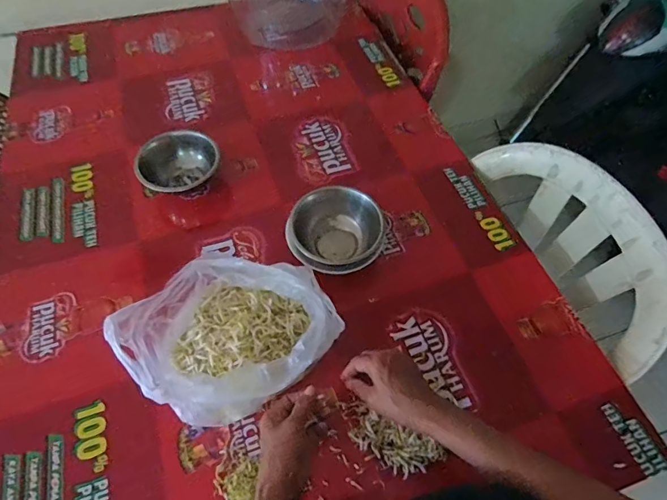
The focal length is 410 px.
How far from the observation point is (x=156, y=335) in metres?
0.49

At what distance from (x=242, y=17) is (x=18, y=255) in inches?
28.38

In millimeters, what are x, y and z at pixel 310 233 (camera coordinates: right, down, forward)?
(-36, -25, 634)

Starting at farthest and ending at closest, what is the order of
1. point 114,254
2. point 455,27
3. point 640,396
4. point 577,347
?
point 455,27
point 640,396
point 114,254
point 577,347

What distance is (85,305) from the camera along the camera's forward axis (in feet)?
1.96

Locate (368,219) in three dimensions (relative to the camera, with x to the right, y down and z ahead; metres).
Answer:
(0.056, -0.048, 0.656)

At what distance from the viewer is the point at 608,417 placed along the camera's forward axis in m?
0.53

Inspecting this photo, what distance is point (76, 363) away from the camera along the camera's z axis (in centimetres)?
55.3

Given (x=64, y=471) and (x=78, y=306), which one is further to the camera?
(x=78, y=306)

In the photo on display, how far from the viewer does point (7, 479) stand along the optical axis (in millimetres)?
477

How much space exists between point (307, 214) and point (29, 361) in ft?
1.40

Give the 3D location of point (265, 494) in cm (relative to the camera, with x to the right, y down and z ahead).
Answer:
(-6.4, 23.1, 39.0)

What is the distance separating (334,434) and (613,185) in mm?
542

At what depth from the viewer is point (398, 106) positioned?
2.825ft

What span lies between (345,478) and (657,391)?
151.9 centimetres

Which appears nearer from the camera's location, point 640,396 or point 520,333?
point 520,333

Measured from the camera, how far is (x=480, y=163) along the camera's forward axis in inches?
31.09

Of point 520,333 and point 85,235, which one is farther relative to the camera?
point 85,235

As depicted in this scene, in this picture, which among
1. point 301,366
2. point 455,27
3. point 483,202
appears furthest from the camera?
point 455,27

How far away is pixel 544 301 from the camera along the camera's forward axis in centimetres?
61.8

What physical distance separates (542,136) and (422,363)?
5.609 ft

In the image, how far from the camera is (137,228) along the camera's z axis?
0.69m

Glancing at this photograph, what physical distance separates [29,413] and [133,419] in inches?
5.18
